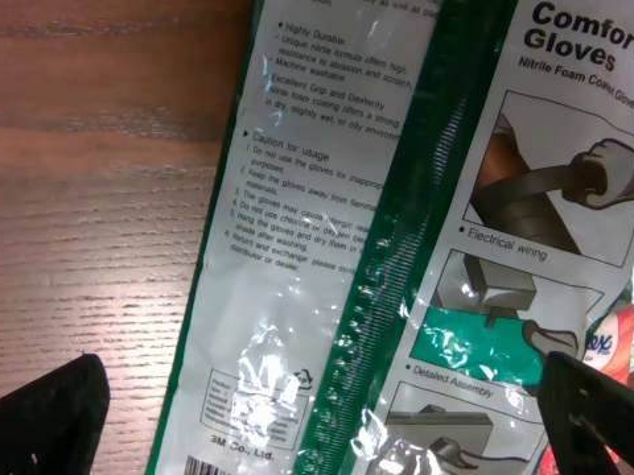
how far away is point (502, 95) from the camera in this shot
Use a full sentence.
Along the camera's viewing axis, point (502, 95) is 119 mm out.
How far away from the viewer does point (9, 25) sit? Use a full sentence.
Seen from the camera, point (9, 25) lies at a depth of 137 mm.
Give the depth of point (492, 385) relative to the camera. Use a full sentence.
From where the picture was taken, point (492, 385) is about 137 mm away.
